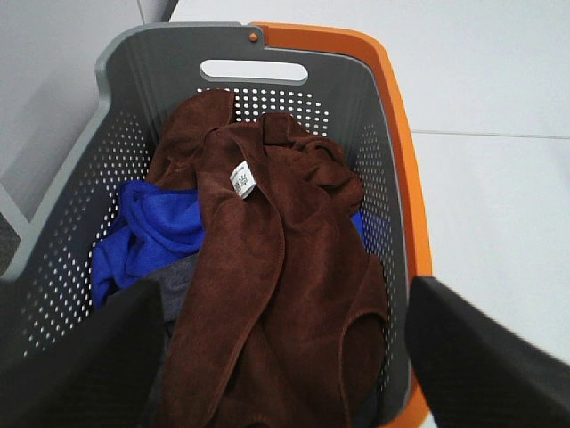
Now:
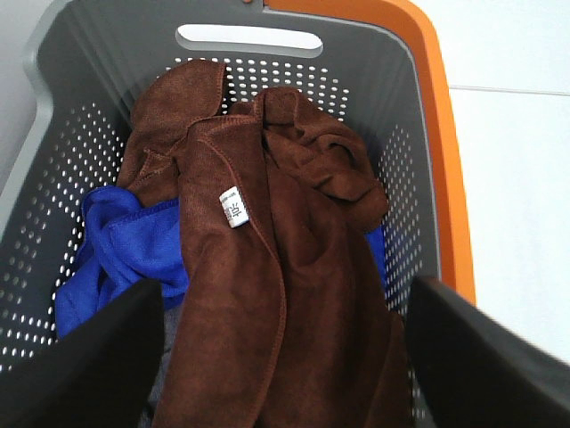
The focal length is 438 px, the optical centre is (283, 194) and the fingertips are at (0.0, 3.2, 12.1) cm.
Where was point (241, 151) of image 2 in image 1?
[249, 142]
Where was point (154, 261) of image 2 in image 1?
[176, 224]
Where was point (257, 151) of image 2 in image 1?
[260, 148]
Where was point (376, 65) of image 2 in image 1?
[348, 87]
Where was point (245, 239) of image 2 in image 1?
[251, 204]
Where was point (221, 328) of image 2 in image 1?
[232, 257]
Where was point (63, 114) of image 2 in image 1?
[116, 112]
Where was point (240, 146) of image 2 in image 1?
[248, 140]
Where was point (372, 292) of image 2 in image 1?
[353, 241]
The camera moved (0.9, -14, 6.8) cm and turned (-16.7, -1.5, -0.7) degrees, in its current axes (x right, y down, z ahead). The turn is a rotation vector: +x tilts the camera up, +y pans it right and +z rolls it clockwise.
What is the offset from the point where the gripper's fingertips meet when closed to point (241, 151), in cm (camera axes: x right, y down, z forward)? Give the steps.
In image 1: (249, 142)
Lens distortion: small
Corrected for the turn = (249, 142) rotated by (16.7, 1.5, 0.7) degrees = (260, 4)
Shift in y = 4 - 151 = -147 px
Pixels from centre = 4 - 194 = -190 px
Depth = (focal length * move down - pixels from centre * move ahead) / shift = (438 * (-14) - (-190) * 6.8) / (-147) = (-6132 - (-1292)) / (-147) = -4840 / (-147) = 32.9 cm
Right of the camera = (x - centre x) * depth / focal length = (241 - 283) * 32.9 / 438 = -3.2 cm
Down from the camera = (y - centre y) * depth / focal length = (151 - 194) * 32.9 / 438 = -3.2 cm
From the fingertips = (right, down, depth) - fingertips = (-3.2, -3.2, 32.9) - (0.0, 3.2, 12.1) = (-3.2, -6.4, 20.8) cm
Between the fingers? no
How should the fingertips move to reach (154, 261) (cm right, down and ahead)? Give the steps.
In image 1: (176, 224)
Lens distortion: small
Corrected for the turn = (176, 224) rotated by (16.7, 1.5, 0.7) degrees = (186, 94)
Shift in y = 94 - 261 = -167 px
Pixels from centre = 94 - 194 = -100 px
Depth = (focal length * move down - pixels from centre * move ahead) / shift = (438 * (-14) - (-100) * 6.8) / (-167) = (-6132 - (-680)) / (-167) = -5452 / (-167) = 32.6 cm
Right of the camera = (x - centre x) * depth / focal length = (154 - 283) * 32.6 / 438 = -9.6 cm
Down from the camera = (y - centre y) * depth / focal length = (261 - 194) * 32.6 / 438 = 5.0 cm
From the fingertips = (right, down, depth) - fingertips = (-9.6, 5.0, 32.6) - (0.0, 3.2, 12.1) = (-9.6, 1.8, 20.5) cm
Between the fingers? no
